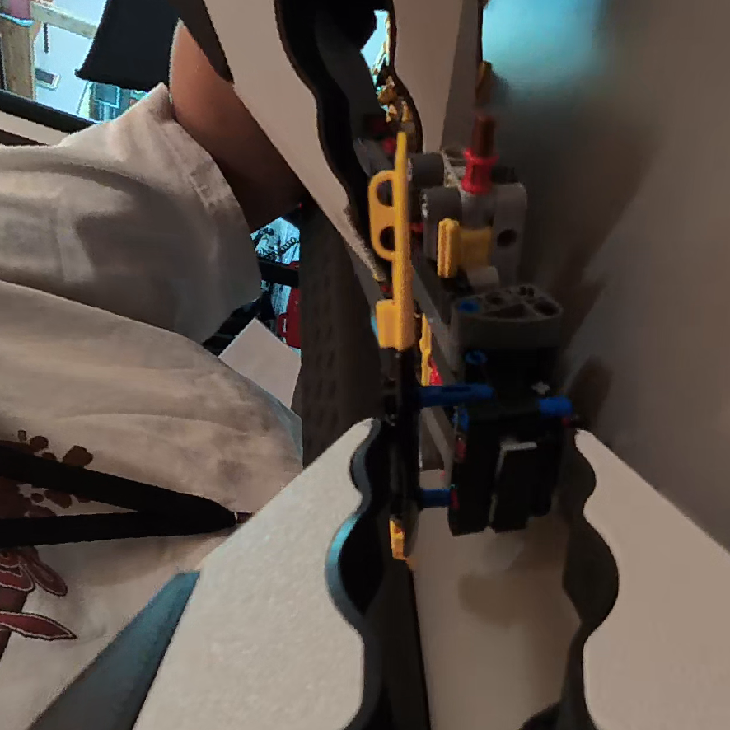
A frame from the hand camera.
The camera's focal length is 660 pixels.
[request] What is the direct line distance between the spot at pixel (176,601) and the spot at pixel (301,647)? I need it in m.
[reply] 0.021 meters.
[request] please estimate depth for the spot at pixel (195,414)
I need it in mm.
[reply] 441 millimeters.
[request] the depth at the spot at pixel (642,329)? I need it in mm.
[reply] 153 millimeters.
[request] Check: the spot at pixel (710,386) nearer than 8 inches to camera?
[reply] Yes.
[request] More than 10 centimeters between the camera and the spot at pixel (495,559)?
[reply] Yes.
